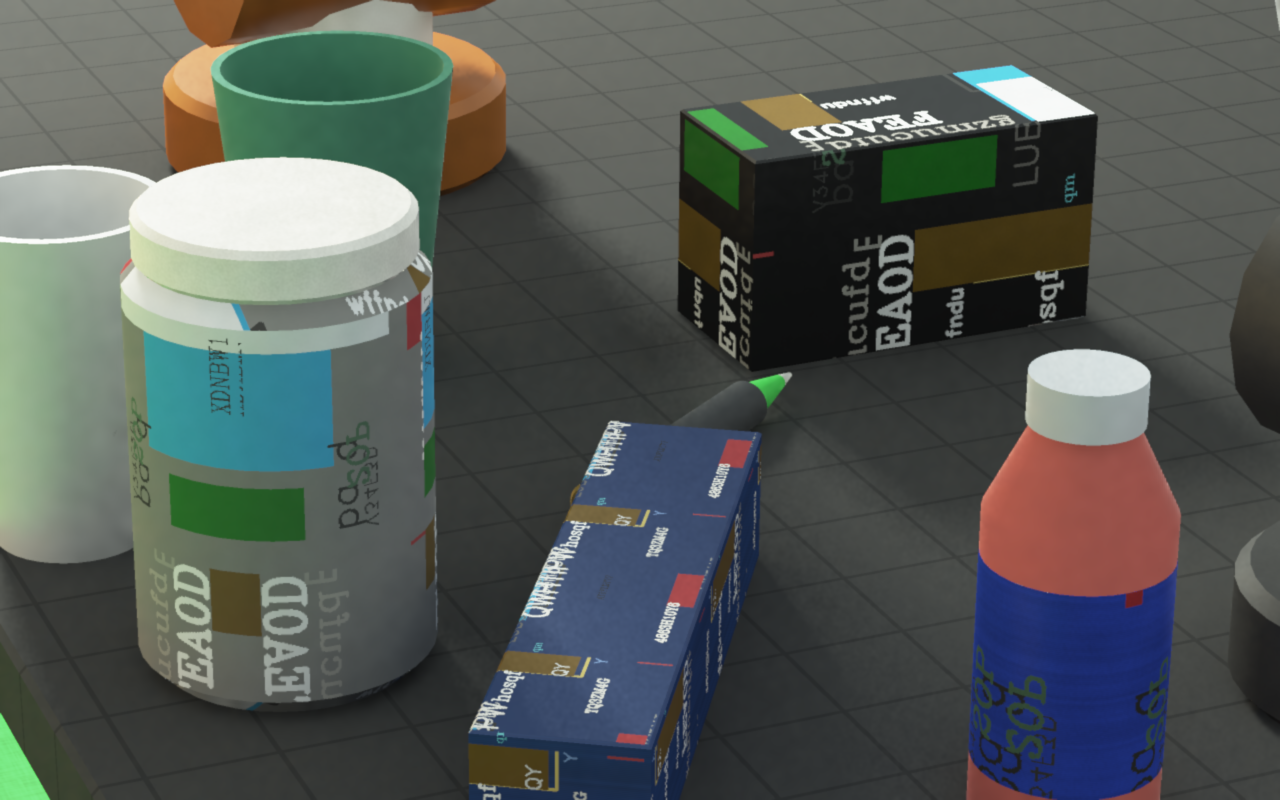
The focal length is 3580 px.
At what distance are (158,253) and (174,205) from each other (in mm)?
24

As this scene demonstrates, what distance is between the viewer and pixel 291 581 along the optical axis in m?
0.951

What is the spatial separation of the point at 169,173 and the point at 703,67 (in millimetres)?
249

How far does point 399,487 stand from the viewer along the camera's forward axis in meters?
0.959

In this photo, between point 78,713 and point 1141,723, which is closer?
point 1141,723

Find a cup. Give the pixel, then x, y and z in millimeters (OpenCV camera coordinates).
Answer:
(64, 362), at (-165, -11, 1026)

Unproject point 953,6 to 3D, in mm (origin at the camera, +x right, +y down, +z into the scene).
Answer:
(139, -174, 1586)

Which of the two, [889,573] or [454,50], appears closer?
[889,573]

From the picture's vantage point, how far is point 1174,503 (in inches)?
35.12

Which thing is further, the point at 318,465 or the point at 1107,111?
the point at 1107,111

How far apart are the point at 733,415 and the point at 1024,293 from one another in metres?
0.147

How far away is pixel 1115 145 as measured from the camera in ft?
4.637

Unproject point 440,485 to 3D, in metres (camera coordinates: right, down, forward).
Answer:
(-0.062, 0.026, 1.110)

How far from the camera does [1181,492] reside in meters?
1.110

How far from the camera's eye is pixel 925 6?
1.585 metres

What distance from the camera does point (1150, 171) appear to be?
138.5cm

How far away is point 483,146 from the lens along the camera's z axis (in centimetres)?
136.0

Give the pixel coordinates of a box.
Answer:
(884, 215)

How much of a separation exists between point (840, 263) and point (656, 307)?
0.274 ft
